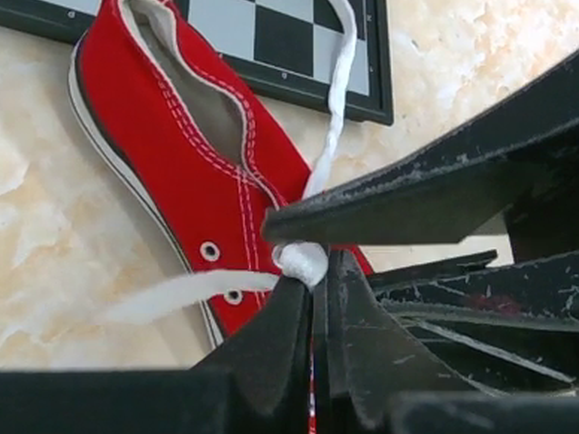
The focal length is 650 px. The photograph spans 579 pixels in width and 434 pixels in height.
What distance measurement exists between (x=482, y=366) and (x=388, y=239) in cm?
4.3

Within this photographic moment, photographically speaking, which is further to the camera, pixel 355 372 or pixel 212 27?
pixel 212 27

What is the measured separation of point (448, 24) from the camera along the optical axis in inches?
17.50

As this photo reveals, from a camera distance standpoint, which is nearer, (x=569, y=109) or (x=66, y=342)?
(x=569, y=109)

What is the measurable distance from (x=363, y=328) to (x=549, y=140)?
71mm

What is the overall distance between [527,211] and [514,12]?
0.37m

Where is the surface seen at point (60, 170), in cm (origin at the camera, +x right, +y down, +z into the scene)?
(-10.0, -2.1, 28.6)

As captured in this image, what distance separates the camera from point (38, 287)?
26.8cm

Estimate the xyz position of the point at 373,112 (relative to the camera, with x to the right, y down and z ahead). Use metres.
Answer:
(0.047, -0.058, 0.355)

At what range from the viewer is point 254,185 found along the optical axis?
24.5 cm

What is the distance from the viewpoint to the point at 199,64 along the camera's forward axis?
0.799 feet

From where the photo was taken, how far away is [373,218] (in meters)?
0.17

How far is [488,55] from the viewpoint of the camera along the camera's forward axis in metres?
0.46

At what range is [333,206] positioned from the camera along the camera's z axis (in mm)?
164

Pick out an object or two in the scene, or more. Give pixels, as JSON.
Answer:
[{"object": "white lace", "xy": [337, 78]}]

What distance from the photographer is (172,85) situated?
0.24m

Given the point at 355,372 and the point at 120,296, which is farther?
the point at 120,296

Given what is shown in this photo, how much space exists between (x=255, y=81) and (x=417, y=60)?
0.468 ft
